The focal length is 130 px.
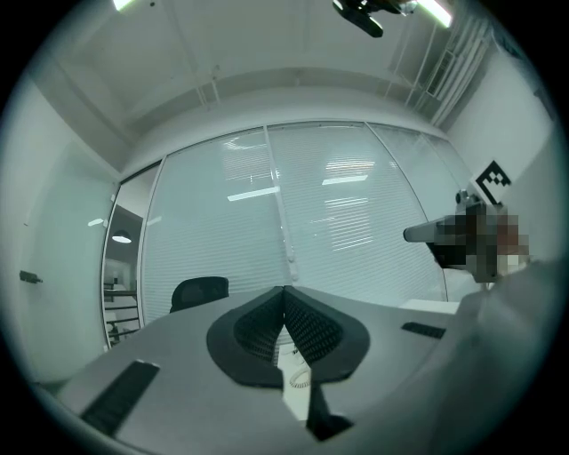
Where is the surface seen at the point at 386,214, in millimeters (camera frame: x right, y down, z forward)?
(709, -72, 794)

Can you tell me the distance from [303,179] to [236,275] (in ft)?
2.427

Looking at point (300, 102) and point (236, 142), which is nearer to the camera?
point (236, 142)

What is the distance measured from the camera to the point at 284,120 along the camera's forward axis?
114.9cm

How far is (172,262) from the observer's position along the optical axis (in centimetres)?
71.4

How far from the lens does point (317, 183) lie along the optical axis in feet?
2.903

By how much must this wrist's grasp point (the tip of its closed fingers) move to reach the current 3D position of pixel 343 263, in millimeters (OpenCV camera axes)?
(326, 162, 586)

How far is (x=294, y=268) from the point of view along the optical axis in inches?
26.76

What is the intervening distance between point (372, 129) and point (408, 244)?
126.4 cm

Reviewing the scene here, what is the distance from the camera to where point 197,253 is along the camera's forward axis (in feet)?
2.412

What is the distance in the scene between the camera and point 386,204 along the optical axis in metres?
0.820

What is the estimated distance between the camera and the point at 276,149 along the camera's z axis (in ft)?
3.334

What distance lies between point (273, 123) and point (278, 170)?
637 millimetres

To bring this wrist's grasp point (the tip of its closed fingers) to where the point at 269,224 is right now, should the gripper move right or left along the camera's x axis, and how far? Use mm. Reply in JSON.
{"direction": "left", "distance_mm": 91}

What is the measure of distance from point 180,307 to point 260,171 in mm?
952

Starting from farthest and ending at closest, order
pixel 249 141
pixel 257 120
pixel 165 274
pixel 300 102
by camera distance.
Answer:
pixel 300 102
pixel 257 120
pixel 249 141
pixel 165 274

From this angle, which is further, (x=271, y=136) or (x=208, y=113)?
(x=208, y=113)

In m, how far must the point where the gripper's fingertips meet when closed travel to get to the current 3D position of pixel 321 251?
0.654

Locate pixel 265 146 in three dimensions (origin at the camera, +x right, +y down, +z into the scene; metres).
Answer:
(-0.155, -0.666, 1.030)

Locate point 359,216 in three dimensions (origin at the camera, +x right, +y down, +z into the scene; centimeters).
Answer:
(48.7, -5.5, 79.3)

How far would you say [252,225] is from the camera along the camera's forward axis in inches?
31.08

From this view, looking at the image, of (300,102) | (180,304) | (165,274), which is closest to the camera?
(180,304)

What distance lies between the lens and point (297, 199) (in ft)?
2.765

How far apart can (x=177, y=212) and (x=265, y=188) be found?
0.682 m

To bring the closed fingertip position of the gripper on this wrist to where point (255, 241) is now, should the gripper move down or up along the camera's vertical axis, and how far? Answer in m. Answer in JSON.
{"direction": "down", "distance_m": 0.041}

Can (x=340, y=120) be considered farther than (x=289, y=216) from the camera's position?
Yes

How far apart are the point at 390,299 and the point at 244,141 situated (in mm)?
1609
